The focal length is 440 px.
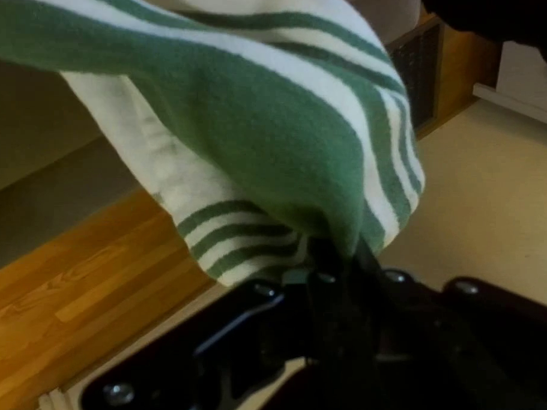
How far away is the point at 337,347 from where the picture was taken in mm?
91

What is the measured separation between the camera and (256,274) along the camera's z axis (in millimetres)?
159

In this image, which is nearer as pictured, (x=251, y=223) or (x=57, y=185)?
(x=251, y=223)

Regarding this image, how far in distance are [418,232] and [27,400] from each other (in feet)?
4.807

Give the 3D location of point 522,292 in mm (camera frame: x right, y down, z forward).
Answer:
(779, 276, 1414)

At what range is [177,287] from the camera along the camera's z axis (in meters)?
1.569

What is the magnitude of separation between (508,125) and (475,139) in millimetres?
157

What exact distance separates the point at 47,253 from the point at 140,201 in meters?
0.293

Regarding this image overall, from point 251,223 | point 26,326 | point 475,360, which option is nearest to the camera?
point 475,360

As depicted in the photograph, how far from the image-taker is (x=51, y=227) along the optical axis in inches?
12.50

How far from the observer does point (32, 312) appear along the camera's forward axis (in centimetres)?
128.3

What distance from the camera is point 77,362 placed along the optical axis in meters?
1.484

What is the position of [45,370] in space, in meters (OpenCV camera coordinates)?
(-0.747, 0.543, 1.419)

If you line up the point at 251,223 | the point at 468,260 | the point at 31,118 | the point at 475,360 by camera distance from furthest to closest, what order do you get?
the point at 468,260 > the point at 31,118 > the point at 251,223 > the point at 475,360

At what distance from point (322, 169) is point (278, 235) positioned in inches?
1.47

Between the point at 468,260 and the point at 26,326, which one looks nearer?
the point at 26,326

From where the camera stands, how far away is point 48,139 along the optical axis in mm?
278

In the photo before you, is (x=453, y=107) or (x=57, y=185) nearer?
(x=57, y=185)

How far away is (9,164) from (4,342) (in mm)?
1266

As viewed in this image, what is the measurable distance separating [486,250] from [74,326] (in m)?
1.393

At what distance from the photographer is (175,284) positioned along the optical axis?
5.101 ft

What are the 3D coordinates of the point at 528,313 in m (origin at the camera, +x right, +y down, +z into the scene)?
(0.063, 0.027, 0.111)

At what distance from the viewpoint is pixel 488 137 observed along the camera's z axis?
6.120 ft
